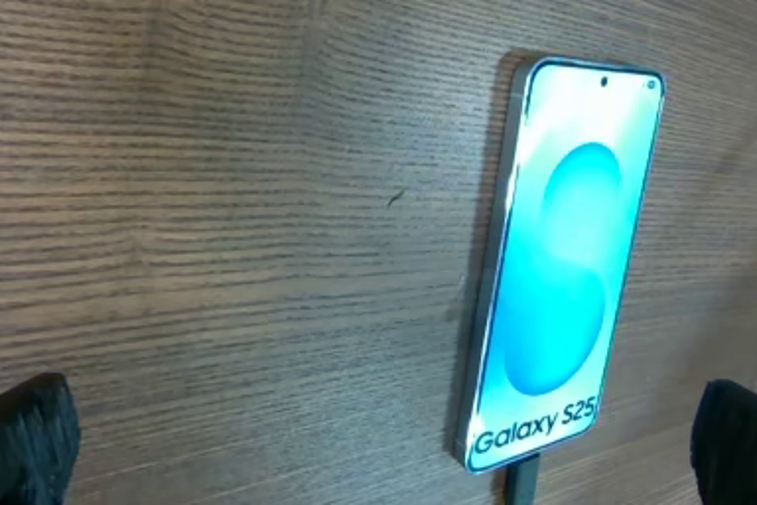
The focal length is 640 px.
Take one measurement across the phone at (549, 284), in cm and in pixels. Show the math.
True size ~ 14.4 cm
Edge pixels: (515, 458), (593, 63)
Size in the image = sqrt((593 - 515)**2 + (458 - 63)**2) = 403 px
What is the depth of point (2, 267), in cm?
12.8
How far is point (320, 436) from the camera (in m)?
0.189
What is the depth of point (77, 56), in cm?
12.7
